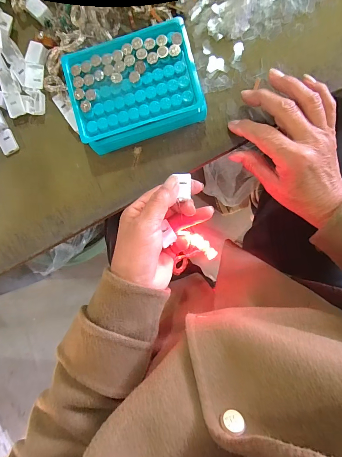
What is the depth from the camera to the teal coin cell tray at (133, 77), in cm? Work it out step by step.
Edges: (72, 108), (195, 67)
Physical size parallel to the image plane ≈ 14.0 cm
Apparent size = sqrt((195 - 72)^2 + (108 - 67)^2) = 130 px
Focal length ≈ 270 px
Distance = focal length * physical size / apparent size = 270 * 14.0 / 130 = 29.1 cm
